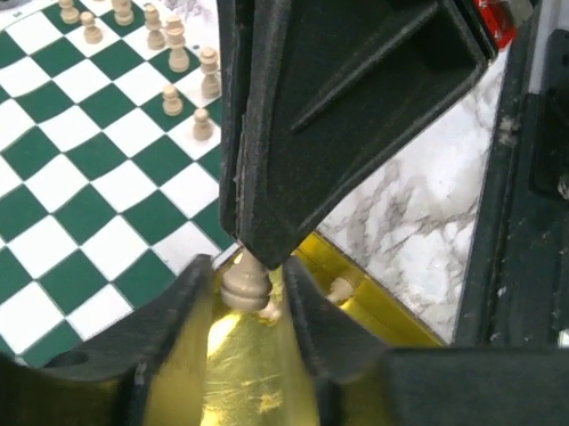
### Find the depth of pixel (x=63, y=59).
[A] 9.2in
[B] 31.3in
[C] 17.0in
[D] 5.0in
[C] 17.0in

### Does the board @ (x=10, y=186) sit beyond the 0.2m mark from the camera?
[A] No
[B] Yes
[B] Yes

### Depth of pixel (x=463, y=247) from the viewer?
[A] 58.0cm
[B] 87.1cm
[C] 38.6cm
[C] 38.6cm

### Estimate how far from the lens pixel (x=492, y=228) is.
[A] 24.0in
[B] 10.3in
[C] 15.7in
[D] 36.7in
[C] 15.7in

